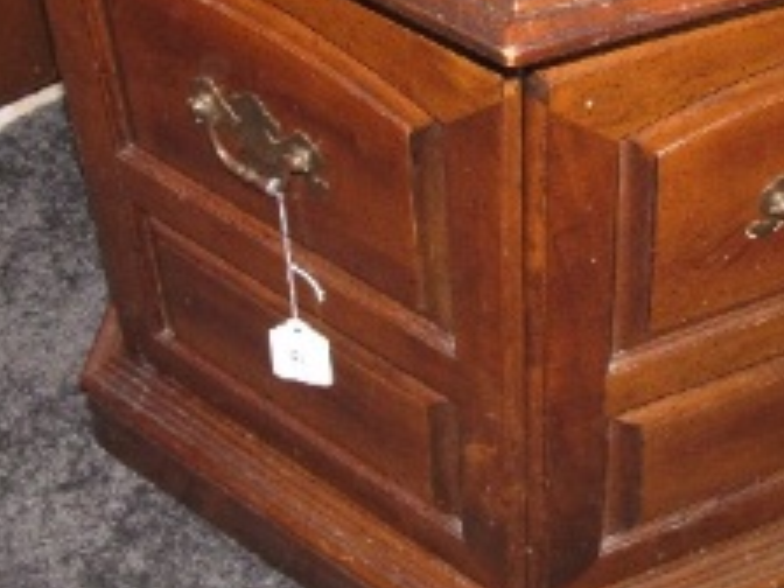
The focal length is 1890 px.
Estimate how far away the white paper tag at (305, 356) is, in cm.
99.6
